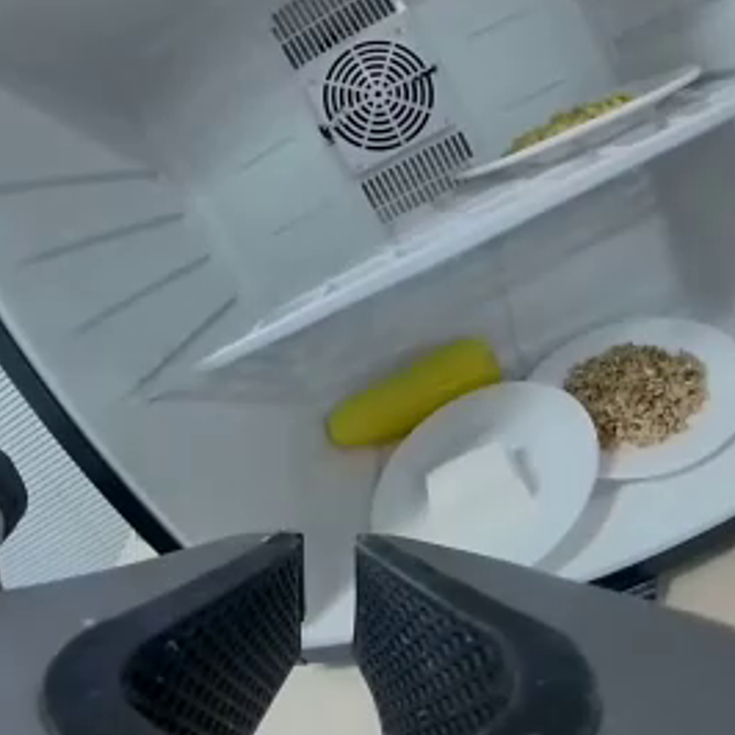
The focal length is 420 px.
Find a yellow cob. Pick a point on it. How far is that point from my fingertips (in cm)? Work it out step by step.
Where the fingertips would meet: at (300, 531), depth ≈ 10.7 cm
Yellow cob: at (410, 385), depth ≈ 34.4 cm
Forward = object depth − fingertip depth = 34.4 − 10.7 = 23.7 cm
Right of the fingertips ≈ 7.7 cm
Down from the fingertips ≈ -1.1 cm
Straight-line distance = √(forward² + right² + down²) = √(23.7² + 7.7² + (-1.1)²) = 24.9 cm
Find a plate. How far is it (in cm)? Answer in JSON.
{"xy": [556, 446], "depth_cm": 22.3}
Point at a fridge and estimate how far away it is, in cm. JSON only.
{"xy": [128, 134], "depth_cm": 28.9}
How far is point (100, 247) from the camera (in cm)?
22.4
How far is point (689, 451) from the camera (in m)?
0.176
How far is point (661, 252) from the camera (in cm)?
28.8
